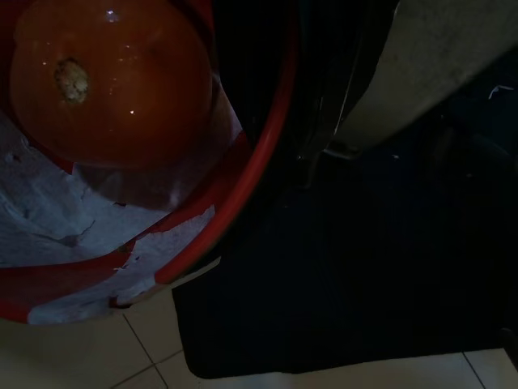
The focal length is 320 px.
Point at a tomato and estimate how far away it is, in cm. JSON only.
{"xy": [110, 80], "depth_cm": 9.0}
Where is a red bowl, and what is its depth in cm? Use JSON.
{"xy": [121, 243], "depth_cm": 12.6}
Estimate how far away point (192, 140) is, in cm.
11.3
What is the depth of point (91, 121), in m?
0.092
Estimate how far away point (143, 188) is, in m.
0.130
